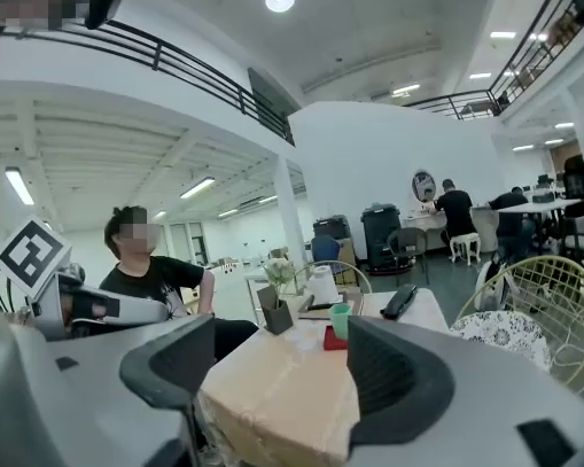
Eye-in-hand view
Input: How far do you reckon the point at 363,163 is from the point at 132,235? (in m)
Output: 3.5
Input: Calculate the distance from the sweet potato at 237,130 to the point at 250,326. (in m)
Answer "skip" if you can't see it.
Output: skip
Input: Find the cup and give the pixel. Answer "skip" if you can't see it.
Output: 339,319
Input: Is the point at 233,121 at a shallower depth than the point at 262,75? Reply YES or NO.
Output: YES
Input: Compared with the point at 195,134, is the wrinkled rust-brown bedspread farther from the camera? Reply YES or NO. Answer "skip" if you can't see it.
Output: skip
